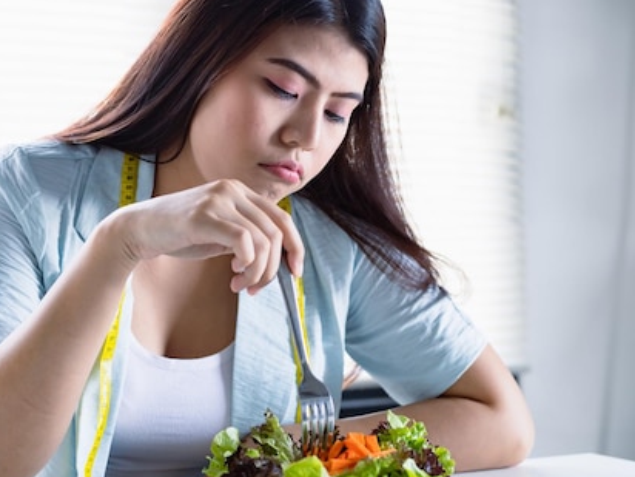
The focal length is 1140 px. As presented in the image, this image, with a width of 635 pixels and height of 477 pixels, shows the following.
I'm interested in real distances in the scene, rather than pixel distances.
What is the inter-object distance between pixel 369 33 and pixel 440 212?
139cm

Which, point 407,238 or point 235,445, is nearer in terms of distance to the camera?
point 235,445

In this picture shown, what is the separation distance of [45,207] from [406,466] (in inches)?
25.6

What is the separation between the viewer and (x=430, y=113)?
2.81 meters

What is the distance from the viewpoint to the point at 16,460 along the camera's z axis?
114cm

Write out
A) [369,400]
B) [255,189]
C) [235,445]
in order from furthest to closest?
[369,400] → [255,189] → [235,445]

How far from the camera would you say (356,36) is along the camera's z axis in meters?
1.43

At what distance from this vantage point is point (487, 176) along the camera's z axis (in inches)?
113

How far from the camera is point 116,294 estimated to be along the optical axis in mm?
1127

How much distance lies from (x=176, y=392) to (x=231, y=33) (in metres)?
0.45

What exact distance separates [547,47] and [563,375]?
867 millimetres

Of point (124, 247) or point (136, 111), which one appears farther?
point (136, 111)

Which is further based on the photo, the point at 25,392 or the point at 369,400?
the point at 369,400

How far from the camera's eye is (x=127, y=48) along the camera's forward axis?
2417 mm

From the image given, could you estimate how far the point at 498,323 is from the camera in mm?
2876

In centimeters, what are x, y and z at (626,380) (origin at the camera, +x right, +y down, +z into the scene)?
(84, 38, 309)

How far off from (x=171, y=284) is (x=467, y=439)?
44 cm

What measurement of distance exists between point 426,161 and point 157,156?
1.36 meters

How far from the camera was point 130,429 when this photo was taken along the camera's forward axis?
142cm

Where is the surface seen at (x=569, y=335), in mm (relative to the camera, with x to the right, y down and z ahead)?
(666, 257, 3008)

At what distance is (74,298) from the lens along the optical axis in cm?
112

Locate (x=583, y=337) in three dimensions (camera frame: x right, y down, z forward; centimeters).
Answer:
(71, 26, 303)

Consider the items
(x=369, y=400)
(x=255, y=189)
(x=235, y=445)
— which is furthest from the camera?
(x=369, y=400)
